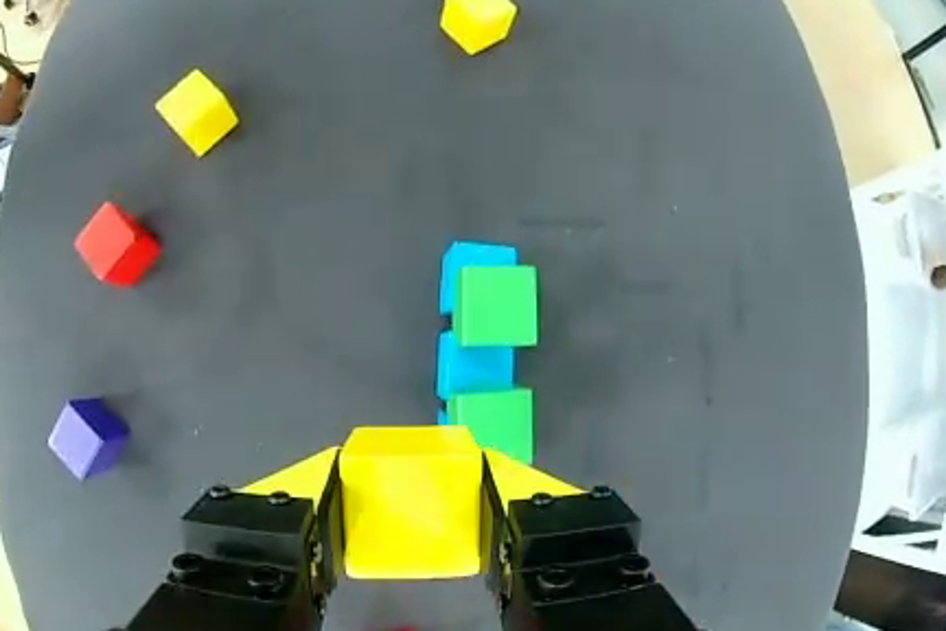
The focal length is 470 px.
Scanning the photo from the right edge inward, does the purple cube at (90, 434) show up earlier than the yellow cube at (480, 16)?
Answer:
no
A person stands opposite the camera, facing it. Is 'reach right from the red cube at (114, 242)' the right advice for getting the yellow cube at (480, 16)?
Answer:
no
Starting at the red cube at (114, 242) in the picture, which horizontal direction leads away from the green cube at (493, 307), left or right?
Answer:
left
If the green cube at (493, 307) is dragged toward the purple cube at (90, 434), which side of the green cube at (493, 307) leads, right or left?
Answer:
left
